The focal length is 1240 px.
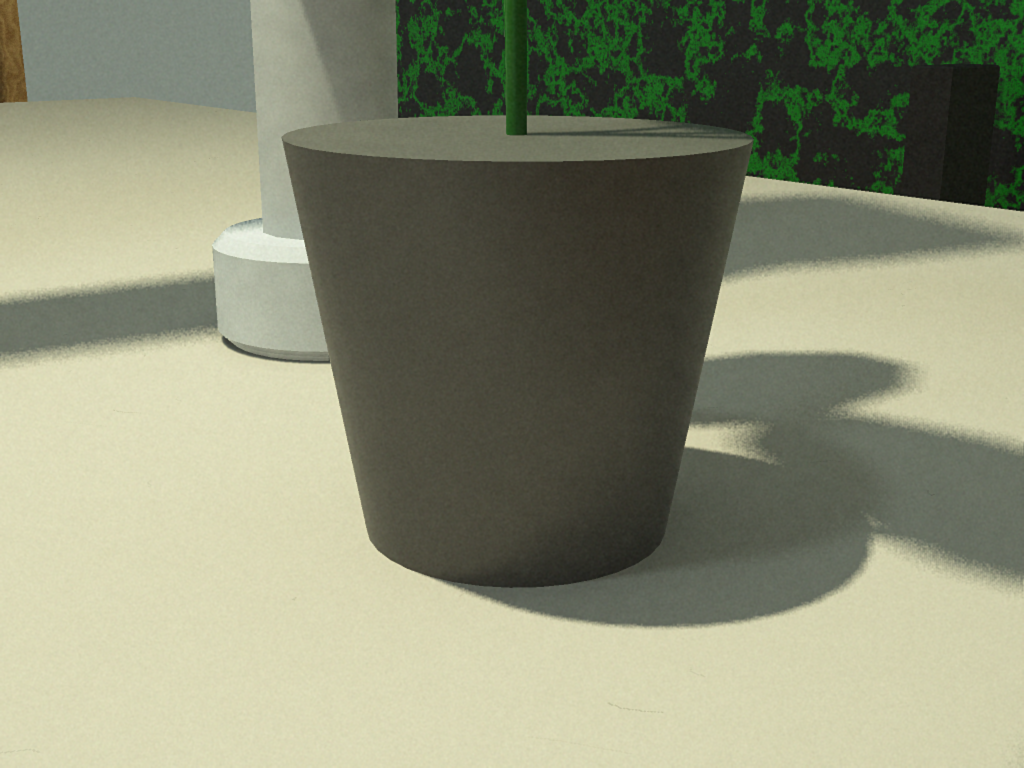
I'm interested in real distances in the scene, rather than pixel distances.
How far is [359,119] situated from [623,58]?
3.734 m

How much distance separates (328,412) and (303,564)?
0.095 m

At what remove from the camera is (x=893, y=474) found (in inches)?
11.35

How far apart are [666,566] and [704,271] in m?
0.058

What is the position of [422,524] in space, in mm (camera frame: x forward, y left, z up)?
(231, 17, -26)

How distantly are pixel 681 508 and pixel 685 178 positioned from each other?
0.087 m

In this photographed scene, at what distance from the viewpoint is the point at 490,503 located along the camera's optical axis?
22.4 centimetres

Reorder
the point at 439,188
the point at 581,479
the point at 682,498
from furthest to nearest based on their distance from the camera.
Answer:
the point at 682,498, the point at 581,479, the point at 439,188

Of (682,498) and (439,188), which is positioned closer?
(439,188)

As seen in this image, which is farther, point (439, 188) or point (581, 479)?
point (581, 479)

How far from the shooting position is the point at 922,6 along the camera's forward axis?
3074 mm

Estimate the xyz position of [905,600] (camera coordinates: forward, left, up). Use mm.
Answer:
(227, -72, -39)

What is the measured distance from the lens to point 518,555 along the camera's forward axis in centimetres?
22.8

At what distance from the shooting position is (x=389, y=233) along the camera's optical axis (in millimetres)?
207

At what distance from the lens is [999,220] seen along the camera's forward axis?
0.638m

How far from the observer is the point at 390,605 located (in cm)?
22.4

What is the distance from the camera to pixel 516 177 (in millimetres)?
197

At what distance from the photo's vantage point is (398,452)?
227mm

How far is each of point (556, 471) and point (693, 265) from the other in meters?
0.044

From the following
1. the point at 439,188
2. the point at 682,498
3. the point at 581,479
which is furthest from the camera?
the point at 682,498

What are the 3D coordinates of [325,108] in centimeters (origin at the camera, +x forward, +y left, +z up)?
(37.0, 5.5, 8.2)

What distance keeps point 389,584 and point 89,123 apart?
3.408 ft

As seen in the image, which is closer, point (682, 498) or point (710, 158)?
point (710, 158)
